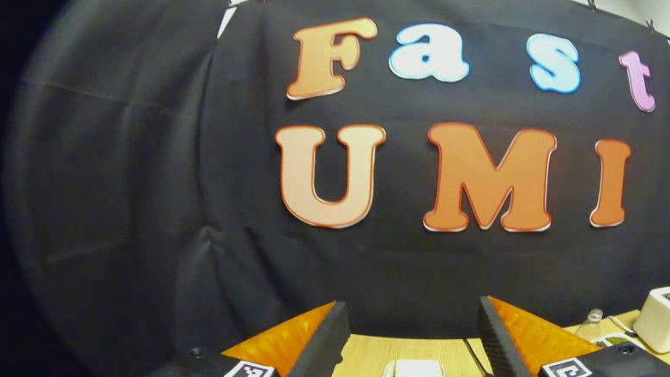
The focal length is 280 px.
For this image, determine the depth of the spot at pixel (414, 128). I need it in cm. Round it.
=> 66 cm
I need the actual distance from the spot at pixel (365, 156) to the spot at pixel (225, 344), not the on-screen one. I need it in cm. Round it.
=> 97 cm
Compare the spot at pixel (365, 156) with the spot at pixel (238, 248): which one is closer to the camera?
=> The spot at pixel (365, 156)
As seen in the photo, which lies farther from the camera: the spot at pixel (225, 344) or the spot at pixel (554, 269)?
=> The spot at pixel (225, 344)
How far away does the spot at pixel (585, 308) sit from the point where this was shot in cm? Round it.
=> 52 cm
Find the distance between the spot at pixel (497, 271) and the camera. I need it in cm. Round it.
=> 62 cm
How far is the spot at pixel (554, 269) from the spot at pixel (238, 248) in cm? Round it.
=> 98 cm
